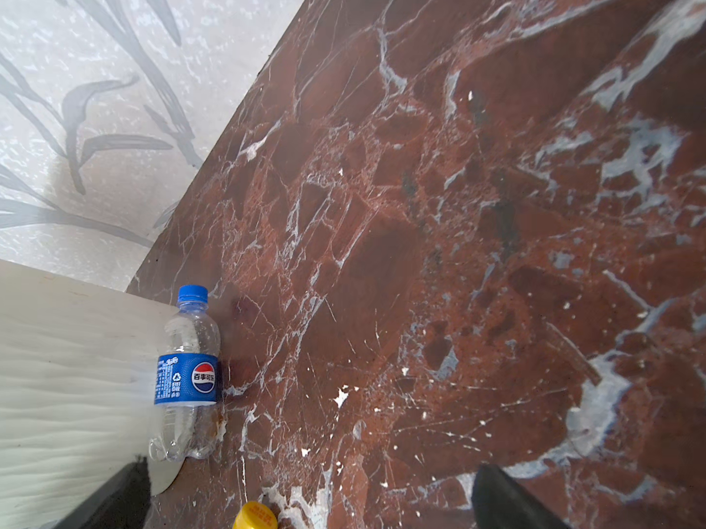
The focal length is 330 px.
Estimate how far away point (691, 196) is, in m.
0.124
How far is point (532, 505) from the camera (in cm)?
7.3
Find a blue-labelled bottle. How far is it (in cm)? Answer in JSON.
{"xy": [186, 413], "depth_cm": 30.9}
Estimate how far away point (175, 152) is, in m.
0.511
